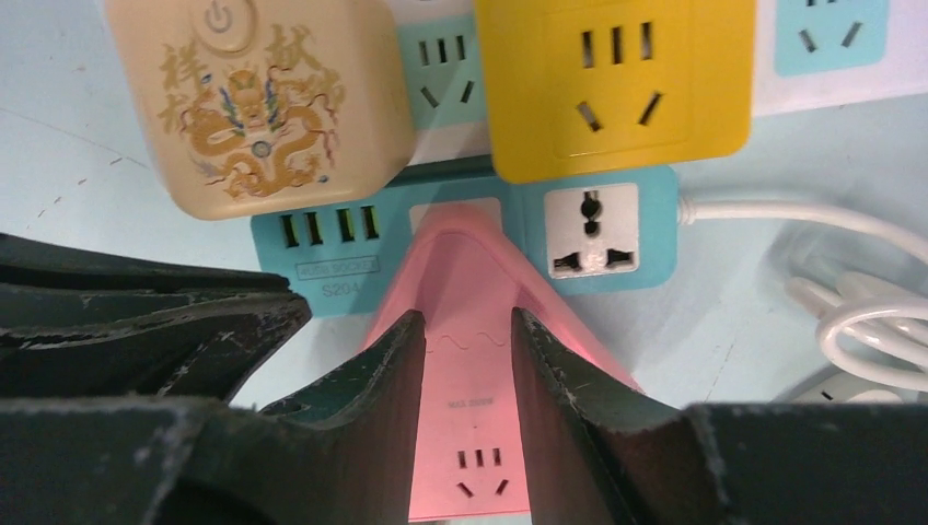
> Is the gripper pointing at the pink triangular power strip tightly enough, meaning within 20 mm?
[A] Yes [B] No
A
> How far past the fingertips, in the pointing direction, is the pink triangular power strip? No need to be exact.
11 mm.
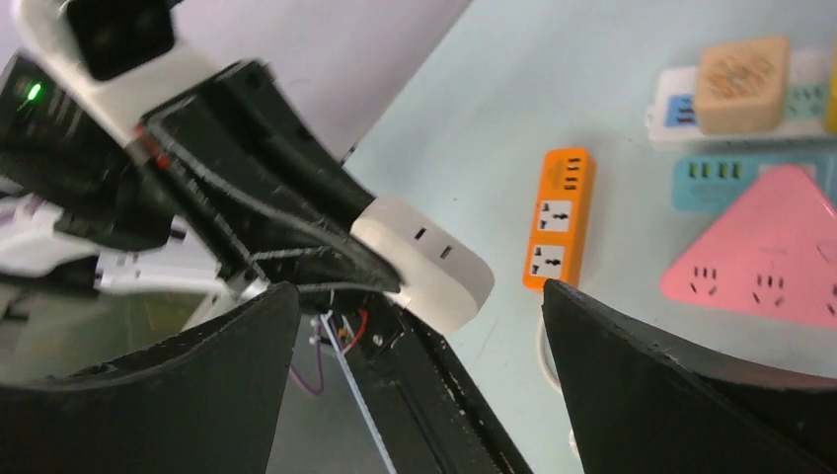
> Is the gripper pointing at the plug seen at (x=445, y=274) tightly enough, meaning within 10 mm?
[A] No [B] Yes
A
> How far past the fingertips, in the pointing direction, is the block seen at (x=745, y=66)?
[A] 227 mm [B] 148 mm
A
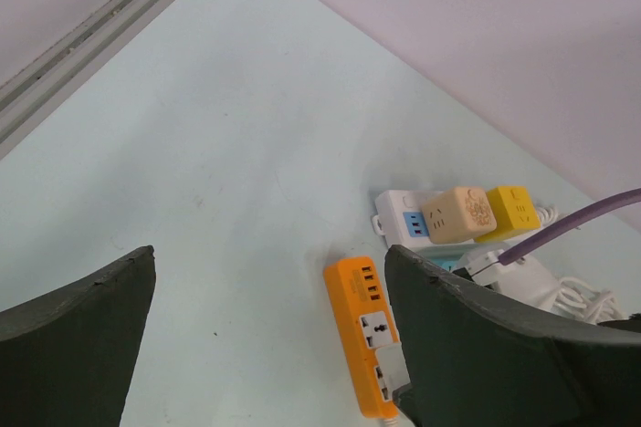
> How far past the fingertips, in the pointing direction, is the orange power strip?
[A] 59 mm [B] 112 mm [C] 31 mm [D] 16 mm
B
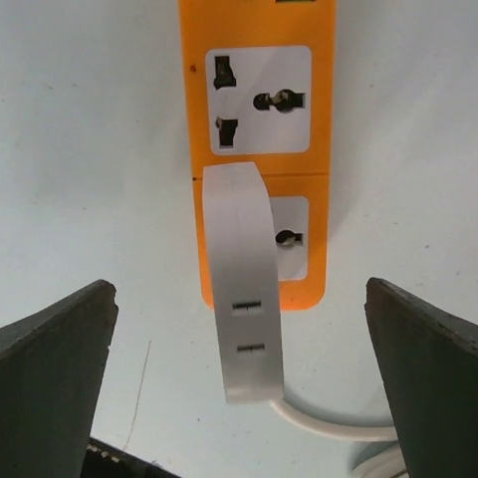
> How far past the fingertips, in the pointing direction, is the orange power strip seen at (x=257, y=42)?
[A] 51 mm [B] 74 mm
A
